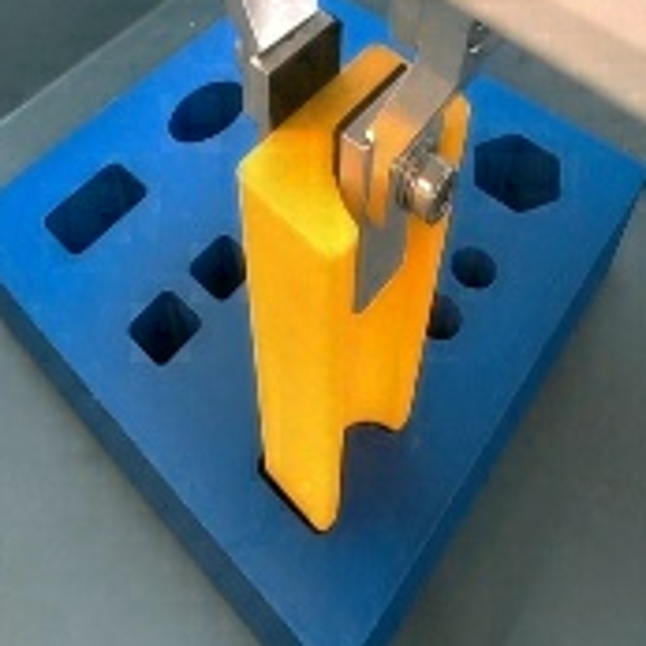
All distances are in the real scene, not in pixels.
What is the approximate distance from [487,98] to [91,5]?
279mm

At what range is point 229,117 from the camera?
32.5 cm

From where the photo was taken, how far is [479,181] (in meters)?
0.296

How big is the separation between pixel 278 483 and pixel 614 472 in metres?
0.154

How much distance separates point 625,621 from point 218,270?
0.199 m

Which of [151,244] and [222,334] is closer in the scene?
[222,334]

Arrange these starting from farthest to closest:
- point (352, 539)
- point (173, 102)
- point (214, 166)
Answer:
point (173, 102)
point (214, 166)
point (352, 539)

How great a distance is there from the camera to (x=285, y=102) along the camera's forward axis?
0.131m

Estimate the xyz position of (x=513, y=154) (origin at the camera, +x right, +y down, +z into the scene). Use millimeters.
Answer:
(94, -62, 295)

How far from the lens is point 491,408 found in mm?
212

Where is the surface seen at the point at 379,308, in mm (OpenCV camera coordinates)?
(16, -3, 168)

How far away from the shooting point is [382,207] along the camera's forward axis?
11.7 cm

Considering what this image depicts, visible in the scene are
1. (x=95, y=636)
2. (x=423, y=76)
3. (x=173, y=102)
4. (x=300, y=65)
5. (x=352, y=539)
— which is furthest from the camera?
(x=173, y=102)

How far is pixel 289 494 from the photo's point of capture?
192 millimetres

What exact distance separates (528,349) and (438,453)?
0.170 ft

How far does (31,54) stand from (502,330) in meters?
0.337

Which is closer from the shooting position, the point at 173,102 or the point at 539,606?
the point at 539,606

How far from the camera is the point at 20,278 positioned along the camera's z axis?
24.2 centimetres

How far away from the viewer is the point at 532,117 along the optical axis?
0.296 metres

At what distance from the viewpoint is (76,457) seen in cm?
25.7

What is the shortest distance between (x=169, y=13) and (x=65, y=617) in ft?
1.142

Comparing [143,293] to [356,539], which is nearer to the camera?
[356,539]

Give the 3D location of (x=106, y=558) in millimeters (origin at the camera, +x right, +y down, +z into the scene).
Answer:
(-90, 73, 234)
